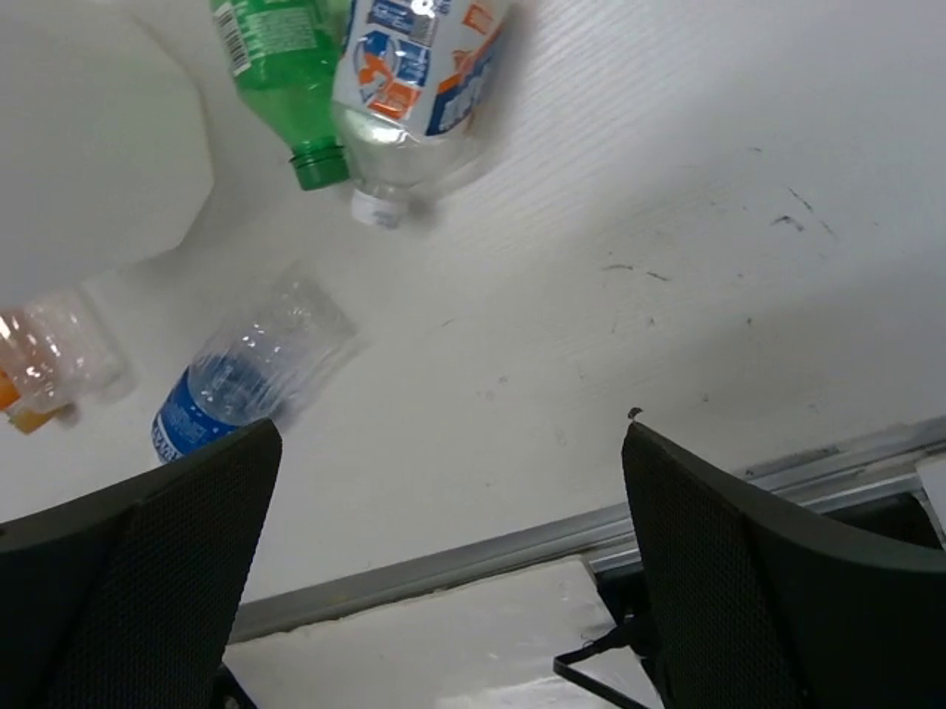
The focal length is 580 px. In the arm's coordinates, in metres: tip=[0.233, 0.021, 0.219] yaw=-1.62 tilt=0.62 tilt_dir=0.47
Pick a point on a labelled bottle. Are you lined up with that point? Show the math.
Labelled bottle: at (423, 81)
Spot straight below the gripper: (585, 272)
Offset right in the picture ~ -0.070 m
Offset up in the picture ~ 0.096 m
Picture right, in the arm's axes = (cos(yaw), sin(yaw)) = (cos(-1.62), sin(-1.62)) = (-0.049, -0.999)
Picture up, in the arm's axes = (-sin(yaw), cos(yaw)) = (0.999, -0.049)
Move = offset right * picture right + offset up * picture up = -0.070 * (-0.049, -0.999) + 0.096 * (0.999, -0.049) = (0.099, 0.065) m
Target = tip + move = (0.233, 0.021) + (0.099, 0.065) = (0.332, 0.086) m
Length of the move = sqrt(0.099**2 + 0.065**2) = 0.118 m
Lined up (within 0.02 m)? 0.118 >= 0.02, so no
